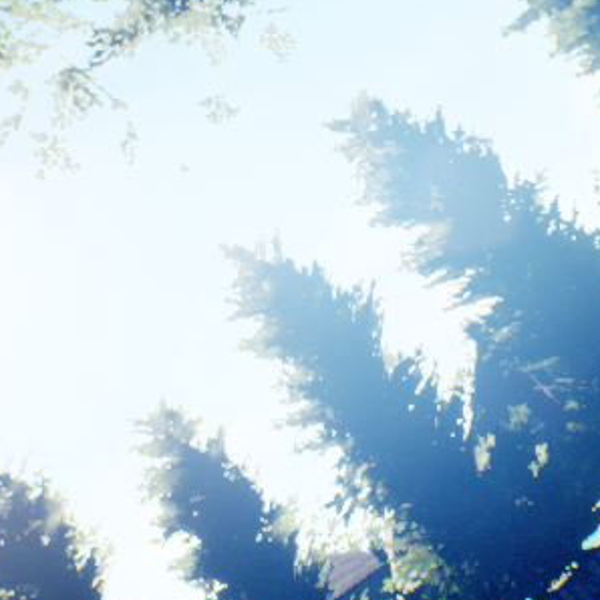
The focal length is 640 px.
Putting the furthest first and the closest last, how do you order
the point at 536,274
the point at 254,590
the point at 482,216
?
1. the point at 254,590
2. the point at 482,216
3. the point at 536,274

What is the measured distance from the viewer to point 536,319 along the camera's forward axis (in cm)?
1342

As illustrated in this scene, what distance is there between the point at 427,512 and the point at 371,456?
1.85 m

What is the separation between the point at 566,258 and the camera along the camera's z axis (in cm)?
1290

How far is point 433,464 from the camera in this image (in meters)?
14.4

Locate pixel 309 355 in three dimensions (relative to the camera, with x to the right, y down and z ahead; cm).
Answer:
(29, 131, 1727)

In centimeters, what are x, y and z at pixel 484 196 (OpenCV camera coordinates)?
(453, -261, 1530)

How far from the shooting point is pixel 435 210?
14932 mm

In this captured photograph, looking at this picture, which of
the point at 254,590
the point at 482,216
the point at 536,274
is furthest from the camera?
the point at 254,590

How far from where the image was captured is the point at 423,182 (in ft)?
51.8

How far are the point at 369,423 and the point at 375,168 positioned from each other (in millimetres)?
6230

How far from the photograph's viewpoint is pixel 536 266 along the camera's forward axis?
13155 mm

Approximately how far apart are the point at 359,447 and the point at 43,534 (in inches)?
395

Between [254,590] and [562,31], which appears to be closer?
[562,31]

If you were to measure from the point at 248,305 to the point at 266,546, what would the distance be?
597 cm

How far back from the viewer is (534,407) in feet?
133

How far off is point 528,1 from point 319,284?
961cm

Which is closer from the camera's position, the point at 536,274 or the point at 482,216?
the point at 536,274

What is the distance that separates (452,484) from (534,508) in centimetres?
249

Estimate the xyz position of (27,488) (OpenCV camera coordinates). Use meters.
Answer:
(-8.14, 5.45, 20.93)

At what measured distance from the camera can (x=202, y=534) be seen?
16455 millimetres

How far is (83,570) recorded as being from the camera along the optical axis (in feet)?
60.2
